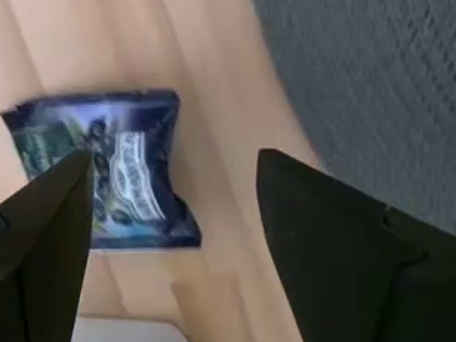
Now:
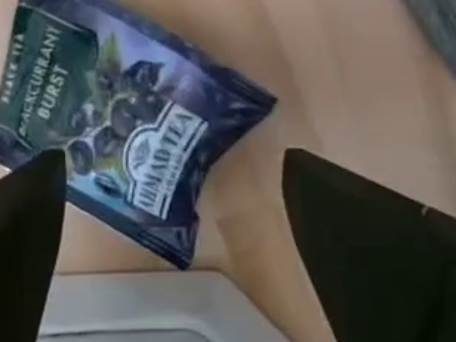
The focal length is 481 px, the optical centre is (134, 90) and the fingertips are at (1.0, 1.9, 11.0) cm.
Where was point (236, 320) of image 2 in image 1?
out of view
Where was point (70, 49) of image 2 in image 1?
[53, 141]
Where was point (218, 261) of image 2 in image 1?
[170, 316]
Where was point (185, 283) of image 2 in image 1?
[142, 331]
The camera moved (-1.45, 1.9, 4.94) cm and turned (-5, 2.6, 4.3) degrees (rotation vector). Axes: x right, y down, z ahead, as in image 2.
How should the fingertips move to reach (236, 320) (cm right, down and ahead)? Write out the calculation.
Same point in image 1: out of view, so can't triangulate
Depth ≈ 14.0 cm
Right of the camera = (x − centre x) × depth / focal length = (236 − 134) × 14.0 / 481 = 3.0 cm
Down from the camera = (y − centre y) × depth / focal length = (320 − 90) × 14.0 / 481 = 6.7 cm
Offset = (right, down, depth) − fingertips = (3.0, 6.7, 14.0) − (1.0, 1.9, 11.0) = (2.0, 4.8, 3.0) cm
Would the fingertips close on that exact spot? no
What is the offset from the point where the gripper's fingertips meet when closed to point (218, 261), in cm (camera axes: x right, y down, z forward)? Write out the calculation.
Same point in image 1: (170, 316)
Lens distortion: small
Without the rotation = (170, 316) rotated by (5, -2.6, -4.3) degrees = (162, 264)
Disparity in x = 162 − 218 = -56 px
Pixels from centre = 162 − 134 = 28 px
Depth = (focal length × move right − pixels from centre × move ahead) / disparity = (481 × (-1.45) − 28 × 4.94) / (-56) = (-697.45 − 138.32) / (-56) = -835.77 / (-56) = 14.9 cm
Right of the camera = (x − centre x) × depth / focal length = (218 − 134) × 14.9 / 481 = 2.6 cm
Down from the camera = (y − centre y) × depth / focal length = (261 − 90) × 14.9 / 481 = 5.3 cm
Offset = (right, down, depth) − fingertips = (2.6, 5.3, 14.9) − (1.0, 1.9, 11.0) = (1.6, 3.4, 3.9) cm
Would the fingertips close on that exact spot? no
